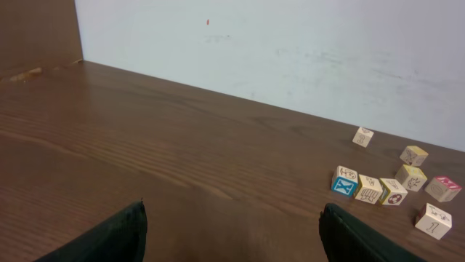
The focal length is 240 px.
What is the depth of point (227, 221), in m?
0.293
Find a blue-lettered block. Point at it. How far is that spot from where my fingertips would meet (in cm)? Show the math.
Where the fingertips would meet: at (231, 215), depth ≈ 9.5 cm
Blue-lettered block: at (344, 177), depth ≈ 35.7 cm
Forward = object depth − fingertip depth = 35.7 − 9.5 = 26.2 cm
Right of the fingertips ≈ 16.9 cm
Down from the fingertips ≈ 3.7 cm
Distance = √(forward² + right² + down²) = √(26.2² + 16.9² + 3.7²) = 31.4 cm
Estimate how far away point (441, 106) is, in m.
0.532
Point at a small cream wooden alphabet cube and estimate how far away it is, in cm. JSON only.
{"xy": [414, 155], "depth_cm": 46.6}
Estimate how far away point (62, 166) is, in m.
0.324
